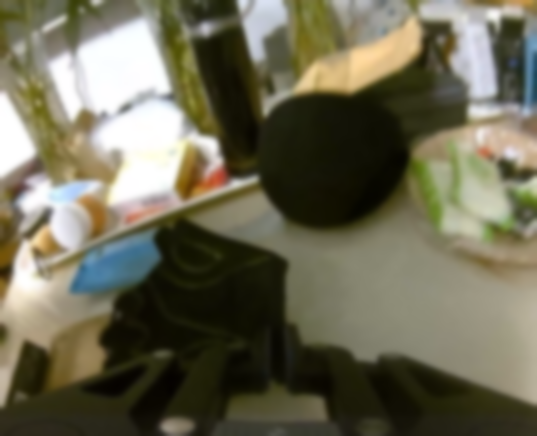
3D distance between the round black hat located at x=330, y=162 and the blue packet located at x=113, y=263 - 238mm
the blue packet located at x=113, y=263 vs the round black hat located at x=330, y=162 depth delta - 51mm
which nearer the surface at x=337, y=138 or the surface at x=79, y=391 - the surface at x=79, y=391
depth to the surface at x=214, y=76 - 342mm
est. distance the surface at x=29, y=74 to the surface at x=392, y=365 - 573mm
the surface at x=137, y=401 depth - 59mm
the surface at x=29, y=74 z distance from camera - 381mm
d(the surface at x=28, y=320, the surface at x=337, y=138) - 383mm
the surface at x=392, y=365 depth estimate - 79mm
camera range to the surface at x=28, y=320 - 300mm
